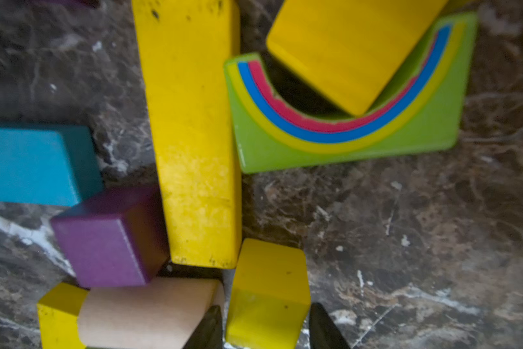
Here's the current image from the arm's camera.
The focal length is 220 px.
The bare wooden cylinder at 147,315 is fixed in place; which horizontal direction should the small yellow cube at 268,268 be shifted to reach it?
Left.

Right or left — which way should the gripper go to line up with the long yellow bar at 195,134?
Left.

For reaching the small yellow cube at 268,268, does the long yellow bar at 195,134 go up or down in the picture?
Down.

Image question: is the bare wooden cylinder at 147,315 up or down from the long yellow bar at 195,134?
Down.

